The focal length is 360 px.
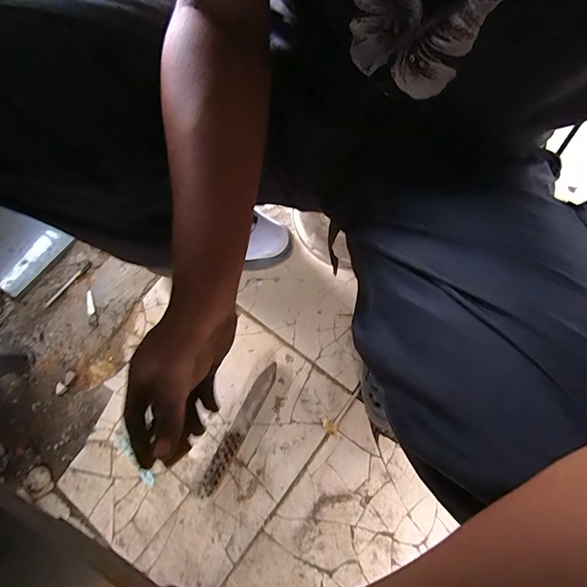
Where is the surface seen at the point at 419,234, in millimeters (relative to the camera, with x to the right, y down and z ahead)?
(107, -50, 304)

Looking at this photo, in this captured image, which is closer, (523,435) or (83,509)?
(523,435)

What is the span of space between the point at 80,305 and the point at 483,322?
2.192 ft

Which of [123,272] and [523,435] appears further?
[123,272]

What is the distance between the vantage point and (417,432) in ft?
0.703

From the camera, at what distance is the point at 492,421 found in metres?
0.186

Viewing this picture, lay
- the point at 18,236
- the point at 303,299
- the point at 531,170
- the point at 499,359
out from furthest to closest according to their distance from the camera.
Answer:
the point at 18,236 → the point at 303,299 → the point at 531,170 → the point at 499,359

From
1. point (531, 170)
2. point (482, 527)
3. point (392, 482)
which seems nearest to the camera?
point (482, 527)

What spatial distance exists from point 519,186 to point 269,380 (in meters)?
0.426

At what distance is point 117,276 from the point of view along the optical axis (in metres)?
0.670

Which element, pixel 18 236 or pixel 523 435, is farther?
pixel 18 236

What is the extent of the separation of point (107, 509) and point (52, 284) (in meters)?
0.401

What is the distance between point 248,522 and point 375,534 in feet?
0.611

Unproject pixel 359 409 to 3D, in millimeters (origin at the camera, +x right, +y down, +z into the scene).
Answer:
(106, 185, 578)

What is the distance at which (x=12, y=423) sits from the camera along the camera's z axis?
0.601m

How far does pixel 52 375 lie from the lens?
0.622 meters

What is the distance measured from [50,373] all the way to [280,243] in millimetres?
456

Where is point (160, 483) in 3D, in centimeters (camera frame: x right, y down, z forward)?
(-20.4, 29.1, 55.2)

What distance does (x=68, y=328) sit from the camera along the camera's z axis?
2.126 feet

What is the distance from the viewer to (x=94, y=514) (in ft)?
1.784

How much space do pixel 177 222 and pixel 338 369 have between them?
39.0 cm

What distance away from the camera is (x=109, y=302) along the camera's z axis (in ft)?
2.154

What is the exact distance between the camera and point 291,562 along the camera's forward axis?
1.698 feet
